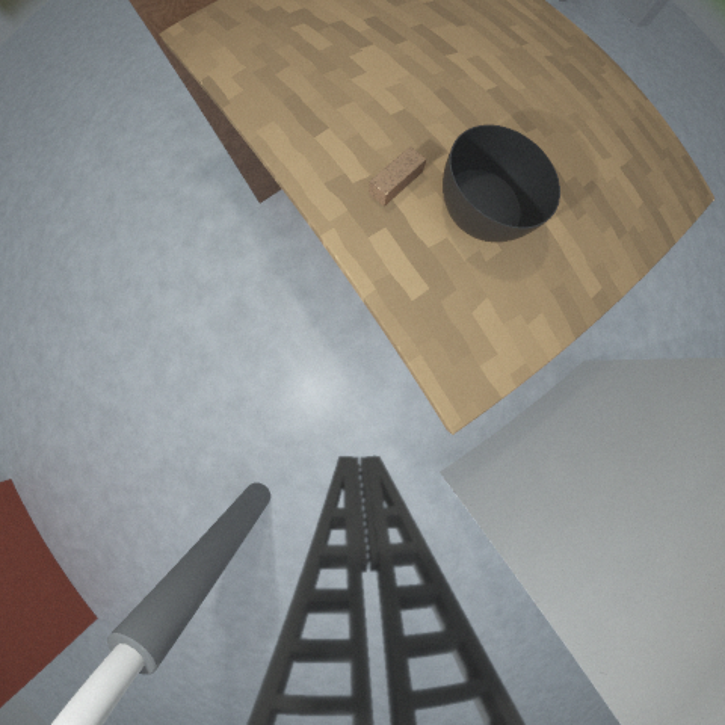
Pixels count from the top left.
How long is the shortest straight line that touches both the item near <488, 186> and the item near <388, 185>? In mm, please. 23mm
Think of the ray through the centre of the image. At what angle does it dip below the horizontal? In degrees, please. 89°
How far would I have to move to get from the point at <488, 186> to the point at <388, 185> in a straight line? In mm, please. 116mm
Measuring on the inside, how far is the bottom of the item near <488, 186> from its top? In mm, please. 70mm
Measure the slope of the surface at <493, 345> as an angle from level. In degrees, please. 0°
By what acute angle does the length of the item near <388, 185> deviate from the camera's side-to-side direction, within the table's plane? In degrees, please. 45°
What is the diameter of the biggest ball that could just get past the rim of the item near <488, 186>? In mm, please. 108mm
